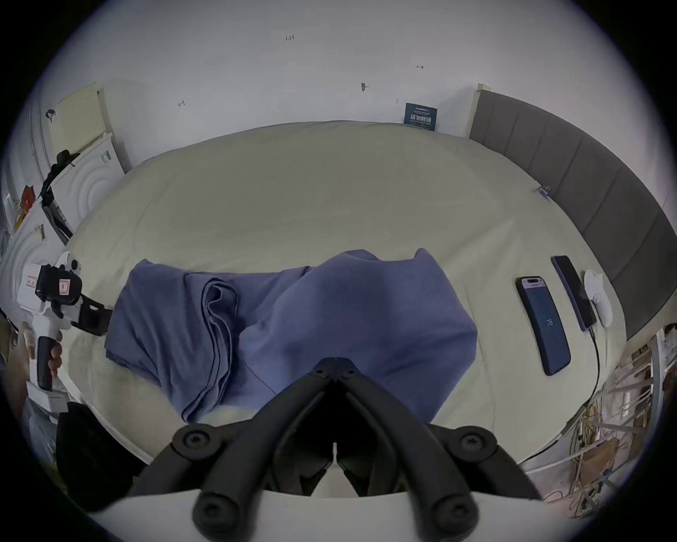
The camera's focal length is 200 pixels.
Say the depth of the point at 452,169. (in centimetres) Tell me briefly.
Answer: The depth of the point at 452,169 is 40.9cm.
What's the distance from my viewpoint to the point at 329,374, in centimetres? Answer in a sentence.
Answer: The camera sees the point at 329,374 at a depth of 8.7cm.
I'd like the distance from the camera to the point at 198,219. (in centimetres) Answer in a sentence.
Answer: Relative to the camera, the point at 198,219 sits at a depth of 29.2cm.
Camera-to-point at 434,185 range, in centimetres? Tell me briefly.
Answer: The scene depth at the point at 434,185 is 35.0cm.
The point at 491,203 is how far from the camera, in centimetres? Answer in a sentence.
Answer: Seen from the camera, the point at 491,203 lies at a depth of 32.2cm.
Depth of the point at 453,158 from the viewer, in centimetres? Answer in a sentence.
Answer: Seen from the camera, the point at 453,158 lies at a depth of 46.2cm.
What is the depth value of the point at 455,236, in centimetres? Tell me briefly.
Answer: The scene depth at the point at 455,236 is 26.2cm.
